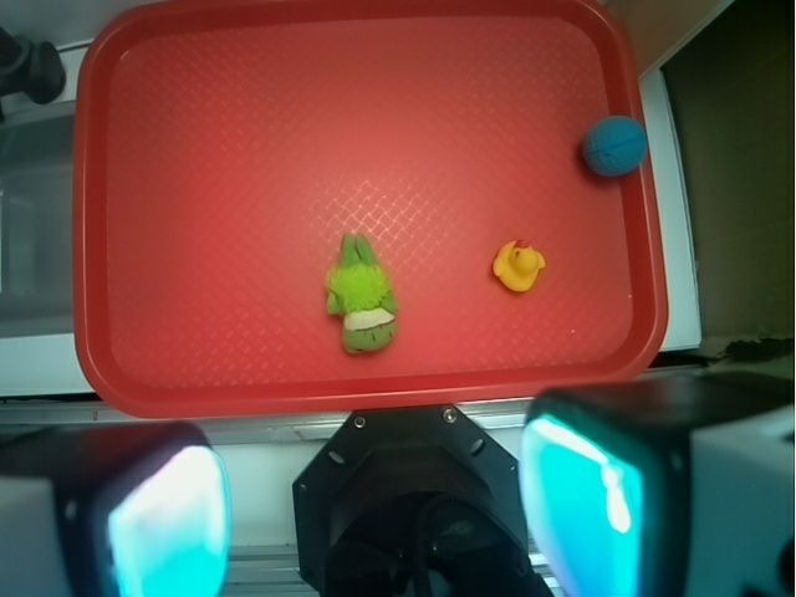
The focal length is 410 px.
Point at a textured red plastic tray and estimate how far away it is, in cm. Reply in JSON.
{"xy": [249, 149], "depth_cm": 28.7}
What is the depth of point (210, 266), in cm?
28.2
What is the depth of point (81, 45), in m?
0.29
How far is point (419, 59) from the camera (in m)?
0.29
